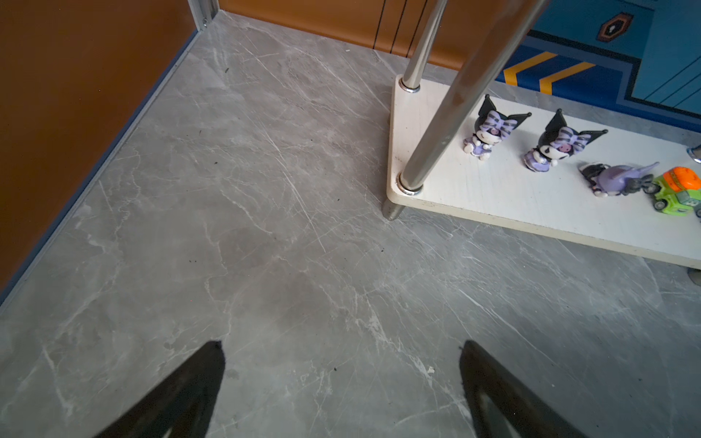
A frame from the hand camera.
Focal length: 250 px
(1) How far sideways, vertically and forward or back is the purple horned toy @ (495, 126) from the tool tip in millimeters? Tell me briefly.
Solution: Estimate: 162mm right, 49mm up and 210mm forward.
